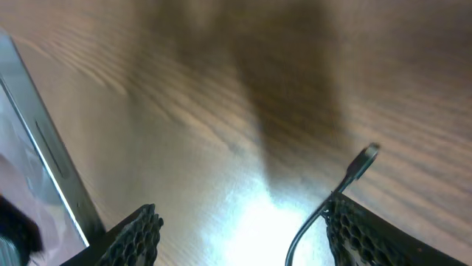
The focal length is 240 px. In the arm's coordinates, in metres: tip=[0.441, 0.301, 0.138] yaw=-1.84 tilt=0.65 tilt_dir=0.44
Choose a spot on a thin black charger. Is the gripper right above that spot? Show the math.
Thin black charger: pixel (361, 162)
Where the gripper would land: (303, 176)
Gap right in the image ≈ 0.048 m
Gap up in the image ≈ 0.014 m
Image right, in the arm's axes = (cos(yaw), sin(yaw)) = (cos(-1.84), sin(-1.84)) = (-0.266, -0.964)
Image up, in the arm's axes = (-sin(yaw), cos(yaw)) = (0.964, -0.266)
Move = gap right · image right + gap up · image up = 0.048 · (-0.266, -0.964) + 0.014 · (0.964, -0.266) = (0.001, -0.050) m
Goal = tip + move = (0.441, 0.301) + (0.001, -0.050) = (0.442, 0.251) m
Length of the move = √(0.001² + (-0.050)²) = 0.050 m
Lined up (within 0.02 m)? 0.050 ≥ 0.02, so no
